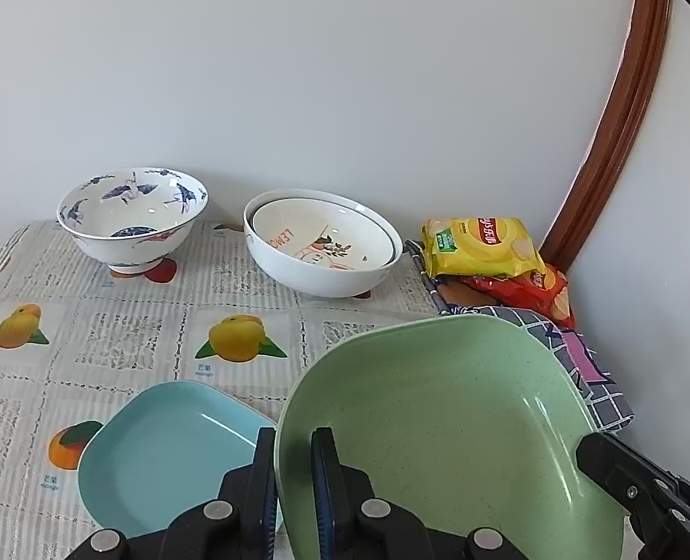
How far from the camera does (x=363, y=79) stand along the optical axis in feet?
1.501

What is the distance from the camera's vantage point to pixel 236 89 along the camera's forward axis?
0.423 m

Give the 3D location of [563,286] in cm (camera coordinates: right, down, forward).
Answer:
(35.8, -0.5, 52.3)

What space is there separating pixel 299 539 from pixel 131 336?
0.965ft

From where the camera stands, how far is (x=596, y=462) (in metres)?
0.119

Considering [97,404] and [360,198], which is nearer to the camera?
[97,404]

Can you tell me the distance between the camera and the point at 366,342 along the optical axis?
136 mm

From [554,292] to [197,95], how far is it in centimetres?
58.6

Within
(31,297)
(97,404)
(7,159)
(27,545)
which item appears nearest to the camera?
(27,545)

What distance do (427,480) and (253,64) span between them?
0.482 m

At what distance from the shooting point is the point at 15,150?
34.7 centimetres

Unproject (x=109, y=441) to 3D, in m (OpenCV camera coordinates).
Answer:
(-0.167, 0.111, 0.203)

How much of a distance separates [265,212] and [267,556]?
0.443m

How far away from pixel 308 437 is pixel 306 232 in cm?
41.7

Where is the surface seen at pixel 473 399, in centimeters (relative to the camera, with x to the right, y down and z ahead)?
(6.0, 5.2, 15.4)

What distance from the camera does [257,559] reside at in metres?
0.057

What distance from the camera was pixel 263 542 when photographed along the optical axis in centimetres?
6.1

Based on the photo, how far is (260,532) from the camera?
0.208ft

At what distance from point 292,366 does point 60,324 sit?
0.820 feet

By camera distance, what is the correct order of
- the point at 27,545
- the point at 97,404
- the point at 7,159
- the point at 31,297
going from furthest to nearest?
the point at 7,159 → the point at 31,297 → the point at 97,404 → the point at 27,545

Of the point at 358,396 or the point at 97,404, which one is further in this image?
the point at 97,404

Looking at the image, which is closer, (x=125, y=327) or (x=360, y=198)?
(x=125, y=327)

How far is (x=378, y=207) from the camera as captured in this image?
58.6 cm
